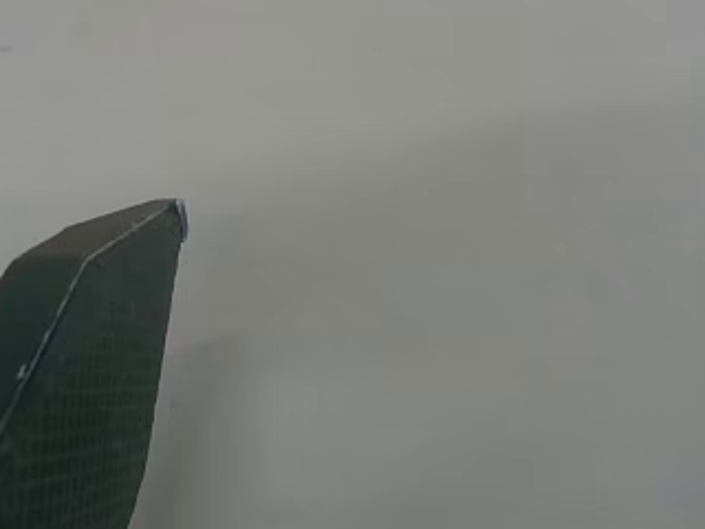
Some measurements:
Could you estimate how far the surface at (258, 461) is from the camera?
~10.3cm
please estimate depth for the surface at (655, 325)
~10.2cm
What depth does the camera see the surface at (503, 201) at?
~11.3cm
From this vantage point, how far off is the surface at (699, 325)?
~10.1cm
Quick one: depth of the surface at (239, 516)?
~10.0cm
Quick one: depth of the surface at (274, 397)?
~10.7cm
